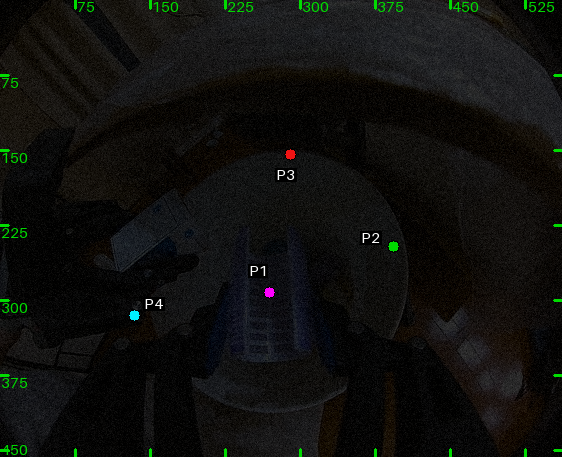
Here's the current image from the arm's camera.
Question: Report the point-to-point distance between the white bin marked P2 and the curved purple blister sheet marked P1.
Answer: 0.138m

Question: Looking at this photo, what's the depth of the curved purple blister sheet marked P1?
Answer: 0.093m

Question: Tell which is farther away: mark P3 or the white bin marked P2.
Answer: mark P3

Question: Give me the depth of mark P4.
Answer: 0.104m

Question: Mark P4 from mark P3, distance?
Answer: 0.219m

